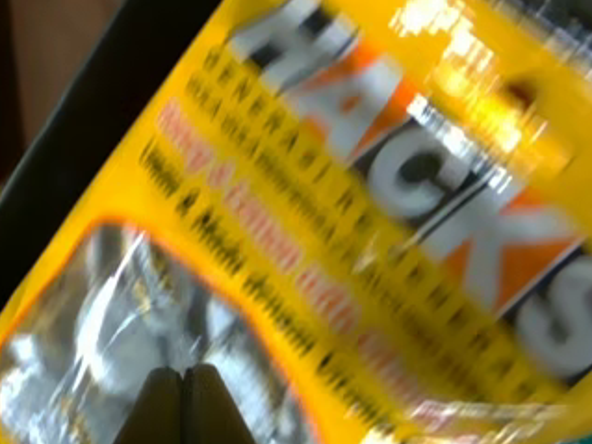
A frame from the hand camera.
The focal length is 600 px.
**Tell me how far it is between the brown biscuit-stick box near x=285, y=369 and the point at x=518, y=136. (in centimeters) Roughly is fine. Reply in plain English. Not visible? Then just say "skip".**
skip

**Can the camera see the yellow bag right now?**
yep

